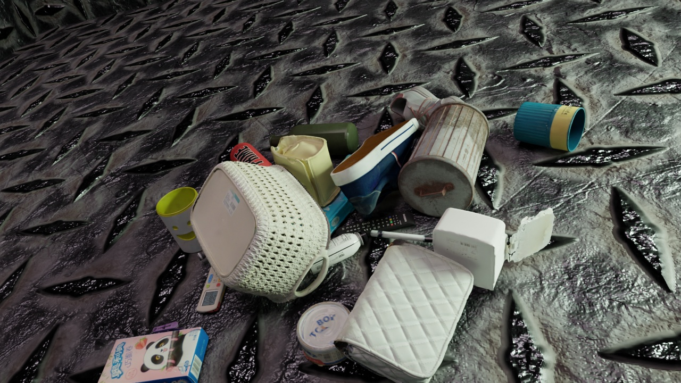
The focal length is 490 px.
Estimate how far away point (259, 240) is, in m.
0.737
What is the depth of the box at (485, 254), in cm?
72.1
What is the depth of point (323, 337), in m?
0.693
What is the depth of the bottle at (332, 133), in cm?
111.5
